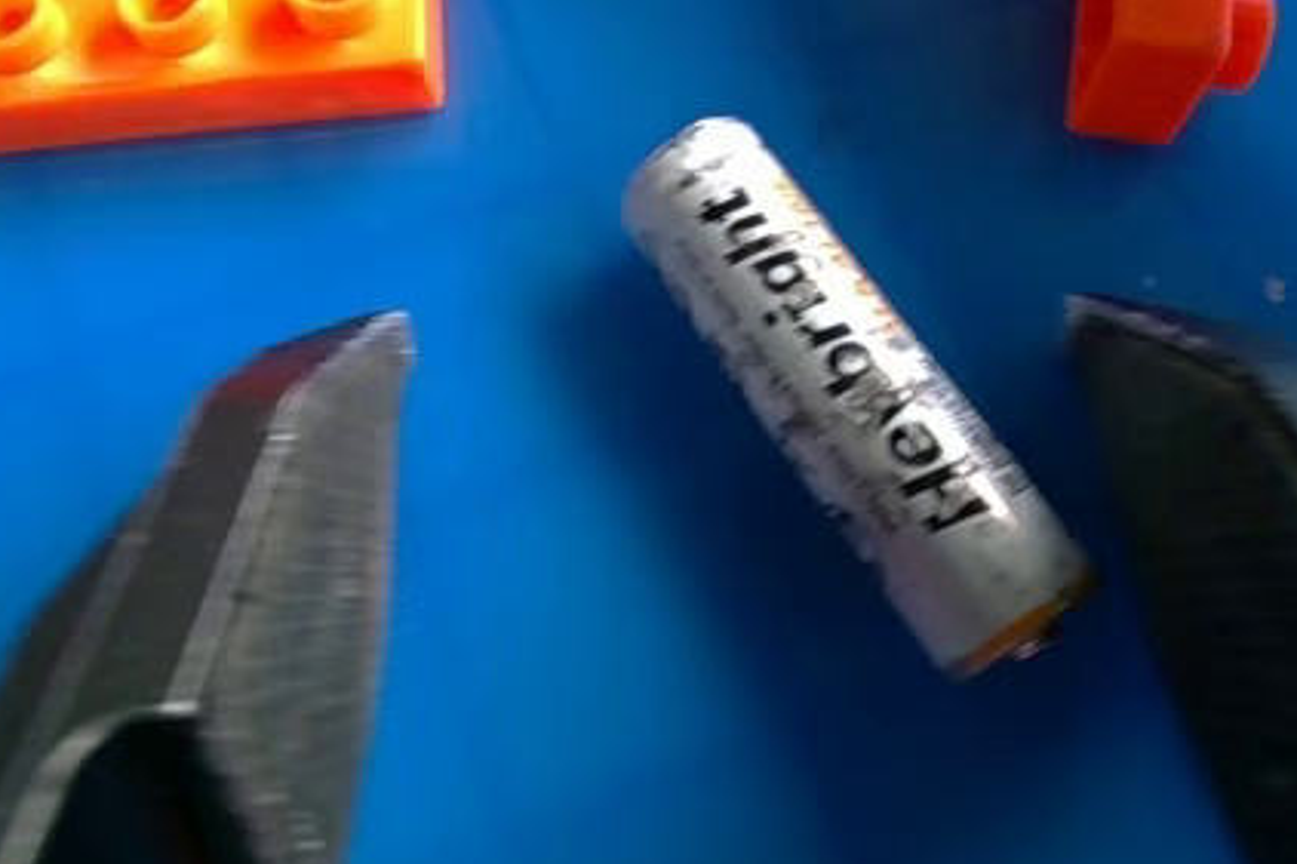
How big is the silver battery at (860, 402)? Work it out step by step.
Actual size: about 4.8 cm
Opposite edges: (673, 140), (1035, 645)
Size in the image = sqrt((1035 - 673)^2 + (645 - 140)^2) = 621 px
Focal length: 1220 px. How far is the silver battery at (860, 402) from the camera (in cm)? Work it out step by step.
Distance = focal length * actual size / size in the image = 1220 * 4.8 / 621 = 9.4 cm
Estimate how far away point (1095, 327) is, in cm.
9.2
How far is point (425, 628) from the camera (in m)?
0.099
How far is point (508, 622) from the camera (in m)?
0.099
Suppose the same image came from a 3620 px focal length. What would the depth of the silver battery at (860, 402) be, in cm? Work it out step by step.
Distance = focal length * actual size / size in the image = 3620 * 4.8 / 621 = 28.0 cm
